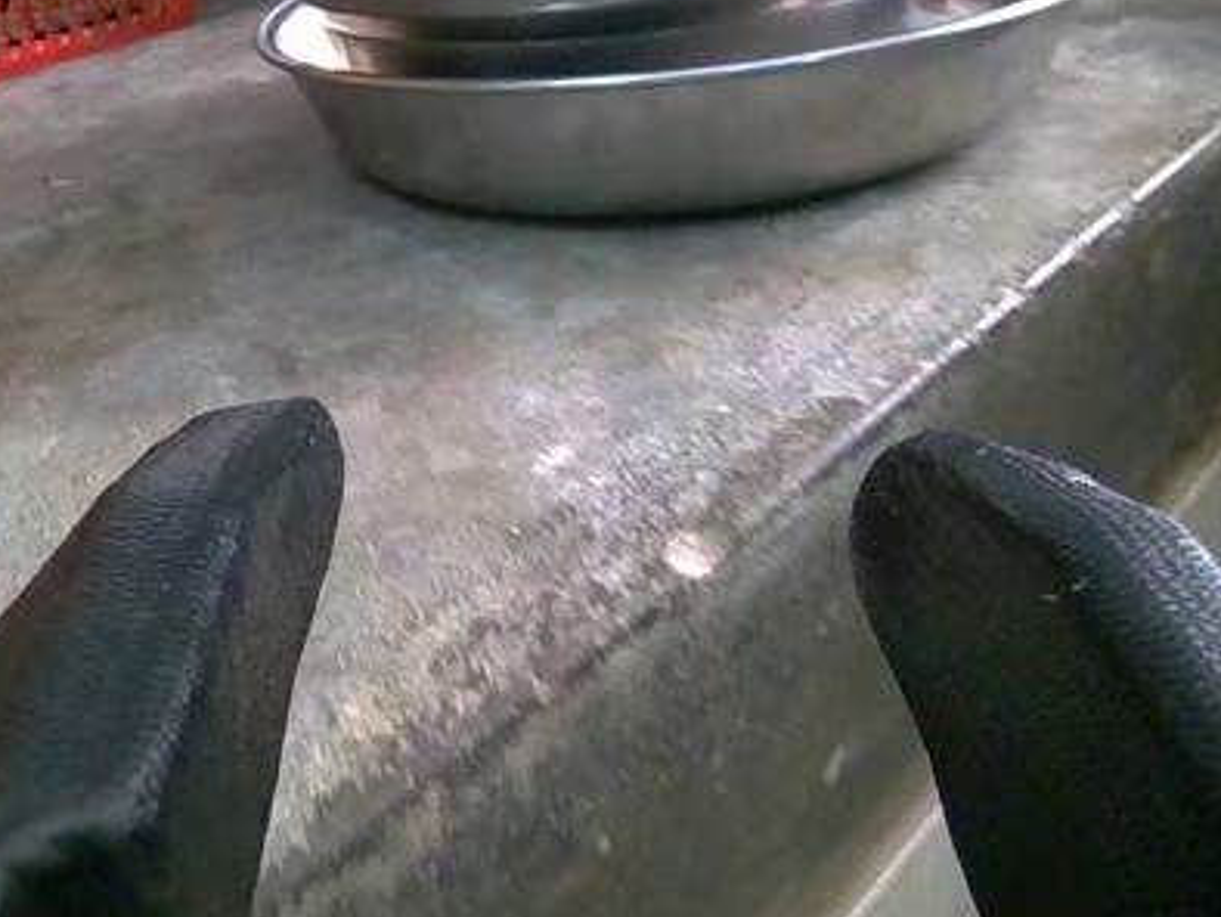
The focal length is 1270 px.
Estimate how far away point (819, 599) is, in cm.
16.9
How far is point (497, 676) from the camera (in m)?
0.135
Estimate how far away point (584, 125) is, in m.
0.215
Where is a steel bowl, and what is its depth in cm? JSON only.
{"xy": [853, 106], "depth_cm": 21.7}
